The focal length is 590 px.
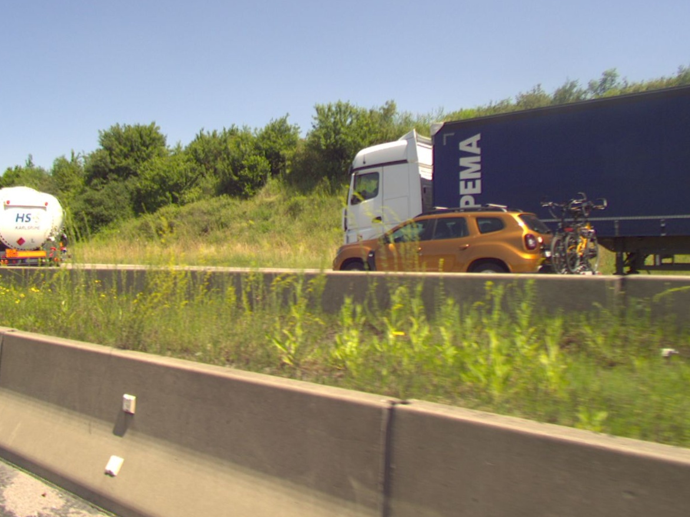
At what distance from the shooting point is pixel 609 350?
2953 mm

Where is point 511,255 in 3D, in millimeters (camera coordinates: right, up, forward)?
(2704, 62, 10303)

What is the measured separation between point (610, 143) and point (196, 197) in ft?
110

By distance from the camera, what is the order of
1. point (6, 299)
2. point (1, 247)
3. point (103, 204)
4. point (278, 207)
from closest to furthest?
point (6, 299), point (1, 247), point (278, 207), point (103, 204)

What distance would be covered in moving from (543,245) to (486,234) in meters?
1.95

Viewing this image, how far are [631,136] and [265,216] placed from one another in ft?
84.8

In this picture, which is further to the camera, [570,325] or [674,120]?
[674,120]

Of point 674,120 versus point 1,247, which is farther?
point 1,247

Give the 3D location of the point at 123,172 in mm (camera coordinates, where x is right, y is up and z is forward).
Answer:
(-18991, 7166, 47984)

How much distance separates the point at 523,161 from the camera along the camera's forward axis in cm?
1400

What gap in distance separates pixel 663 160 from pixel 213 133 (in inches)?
1543

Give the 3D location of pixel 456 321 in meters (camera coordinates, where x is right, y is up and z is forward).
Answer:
(0.66, -0.37, 3.74)

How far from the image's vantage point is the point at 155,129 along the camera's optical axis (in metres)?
48.9

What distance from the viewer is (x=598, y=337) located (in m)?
3.56

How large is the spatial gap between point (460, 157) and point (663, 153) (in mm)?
4086

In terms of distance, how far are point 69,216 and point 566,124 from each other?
37.1ft

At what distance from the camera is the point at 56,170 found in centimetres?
5422

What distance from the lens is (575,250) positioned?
406 inches

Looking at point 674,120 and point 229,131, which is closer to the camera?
point 674,120

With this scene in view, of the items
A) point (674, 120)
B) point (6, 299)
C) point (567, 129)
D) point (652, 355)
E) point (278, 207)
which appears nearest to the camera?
point (652, 355)

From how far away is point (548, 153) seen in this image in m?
13.7

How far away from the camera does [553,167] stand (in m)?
13.6

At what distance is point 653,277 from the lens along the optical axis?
140 inches
